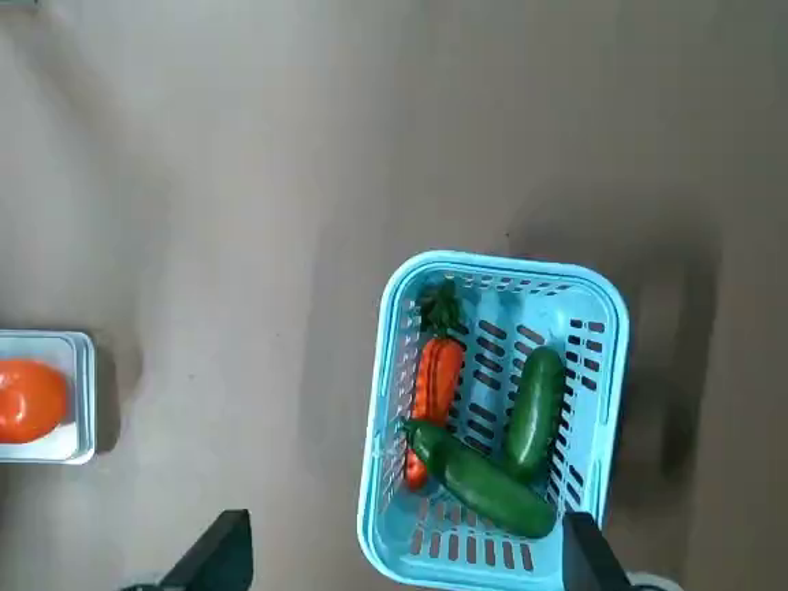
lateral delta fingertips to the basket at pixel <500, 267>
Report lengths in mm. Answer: 55 mm to the right
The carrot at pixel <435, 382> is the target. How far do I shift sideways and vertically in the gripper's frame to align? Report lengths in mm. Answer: 3 mm to the right, 42 mm down
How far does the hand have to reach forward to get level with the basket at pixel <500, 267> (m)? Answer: 0.275 m
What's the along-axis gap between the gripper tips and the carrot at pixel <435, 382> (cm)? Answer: 38.2 cm
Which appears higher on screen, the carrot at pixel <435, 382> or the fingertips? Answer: The carrot at pixel <435, 382>
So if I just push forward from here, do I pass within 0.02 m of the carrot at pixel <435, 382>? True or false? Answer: False
